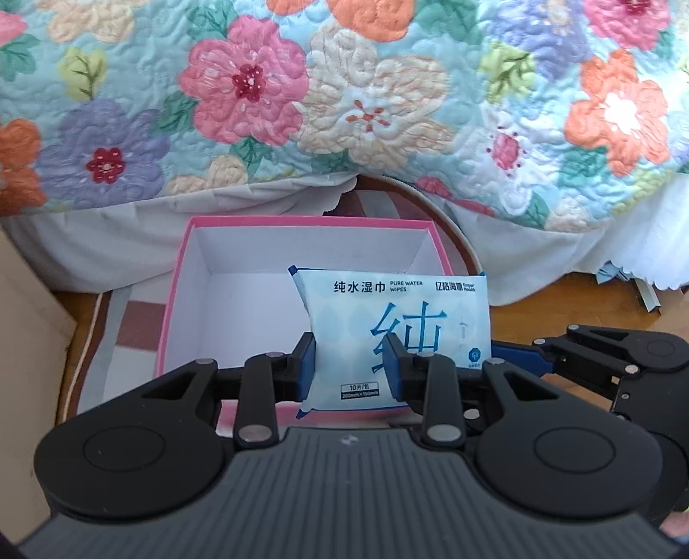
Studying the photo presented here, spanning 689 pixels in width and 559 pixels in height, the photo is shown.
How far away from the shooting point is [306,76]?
26.0 cm

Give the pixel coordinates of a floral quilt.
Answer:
(345,86)

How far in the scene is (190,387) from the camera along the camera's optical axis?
0.076 m

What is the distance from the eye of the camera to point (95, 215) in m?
0.303

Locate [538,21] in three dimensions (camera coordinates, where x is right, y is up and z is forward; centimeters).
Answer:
(17.7, 22.3, 18.8)

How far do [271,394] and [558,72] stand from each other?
36.3 cm

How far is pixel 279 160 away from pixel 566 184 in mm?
349

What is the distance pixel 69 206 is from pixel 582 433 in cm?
45.3

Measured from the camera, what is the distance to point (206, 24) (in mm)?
248

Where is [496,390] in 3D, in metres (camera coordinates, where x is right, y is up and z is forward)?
(0.040, -0.033, 0.074)

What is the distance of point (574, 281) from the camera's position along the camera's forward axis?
1.756 ft

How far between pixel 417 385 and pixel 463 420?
0.120 ft

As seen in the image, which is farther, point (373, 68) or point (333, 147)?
point (333, 147)

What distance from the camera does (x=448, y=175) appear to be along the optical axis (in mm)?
322

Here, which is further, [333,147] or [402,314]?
[333,147]

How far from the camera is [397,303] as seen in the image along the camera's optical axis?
0.162 meters

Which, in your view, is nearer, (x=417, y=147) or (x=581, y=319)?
(x=417, y=147)

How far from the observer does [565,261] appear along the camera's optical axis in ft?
1.276

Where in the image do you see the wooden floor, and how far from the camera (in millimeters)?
[560,308], 486 millimeters
